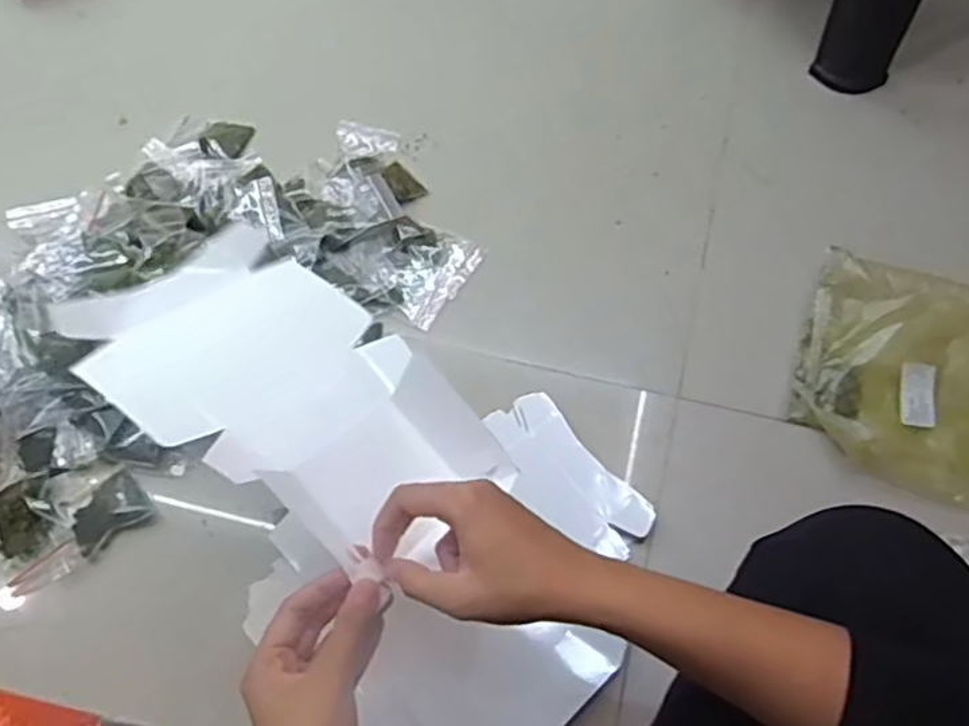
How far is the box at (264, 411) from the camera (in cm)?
51.0
